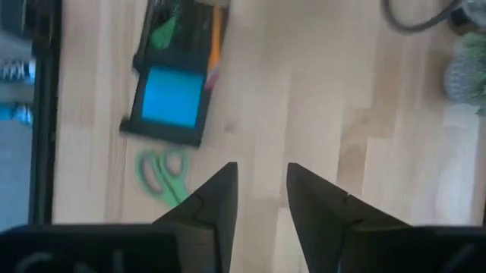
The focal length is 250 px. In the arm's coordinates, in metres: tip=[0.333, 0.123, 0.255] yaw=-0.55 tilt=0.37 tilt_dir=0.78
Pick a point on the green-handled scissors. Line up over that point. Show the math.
Green-handled scissors: pixel (172, 194)
Spot straight below the gripper: (234, 148)
Offset right in the picture ≈ -0.092 m
Offset up in the picture ≈ -0.069 m
Picture right, in the arm's axes = (cos(yaw), sin(yaw)) = (cos(-0.55), sin(-0.55)) = (0.853, -0.523)
Picture up, in the arm's axes = (-sin(yaw), cos(yaw)) = (0.523, 0.853)
Move = offset right * picture right + offset up * picture up = -0.092 * (0.853, -0.523) + (-0.069) * (0.523, 0.853) = (-0.115, -0.011) m
Target = tip + move = (0.333, 0.123) + (-0.115, -0.011) = (0.218, 0.112) m
Distance to move = sqrt((-0.115)^2 + (-0.011)^2) = 0.116 m
Lined up before the move (within 0.02 m)? 0.116 >= 0.02, so no
